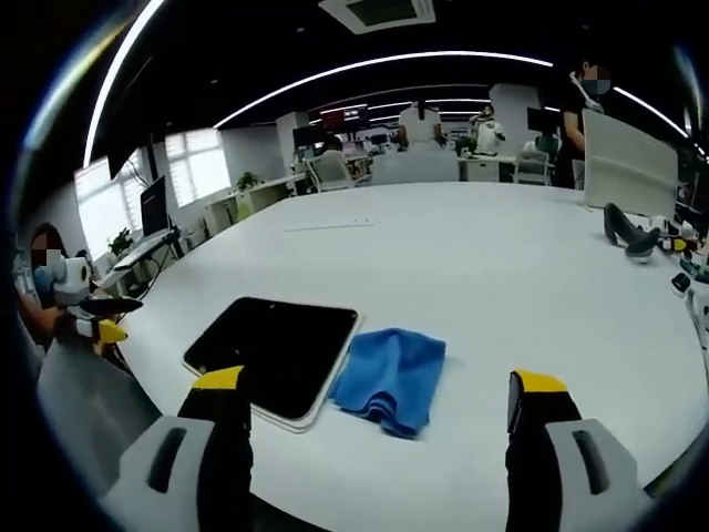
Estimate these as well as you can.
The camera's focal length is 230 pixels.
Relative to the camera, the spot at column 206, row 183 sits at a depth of 3.9 m.
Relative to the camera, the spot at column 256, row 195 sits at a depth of 3.7 m.
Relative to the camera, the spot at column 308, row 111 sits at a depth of 4.9 m.
